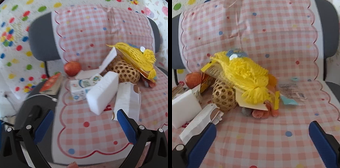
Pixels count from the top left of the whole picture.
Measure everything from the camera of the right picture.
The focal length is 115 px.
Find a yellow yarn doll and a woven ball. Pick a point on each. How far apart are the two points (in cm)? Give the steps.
Yellow yarn doll: pixel (243, 76), depth: about 23.7 cm
Woven ball: pixel (223, 98), depth: about 26.8 cm
Difference in the image plane: about 7.3 cm
Depth difference = 26.8 - 23.7 = 3.1 cm
Distance = sqrt(difference in the image plane^2 + depth difference^2) = sqrt(7.3^2 + 3.1^2) = 7.9 cm
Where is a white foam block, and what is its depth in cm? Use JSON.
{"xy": [181, 111], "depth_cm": 23.8}
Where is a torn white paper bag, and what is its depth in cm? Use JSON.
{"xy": [199, 125], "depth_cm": 23.1}
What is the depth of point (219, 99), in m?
0.268
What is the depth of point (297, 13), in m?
0.328
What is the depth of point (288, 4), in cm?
32.1
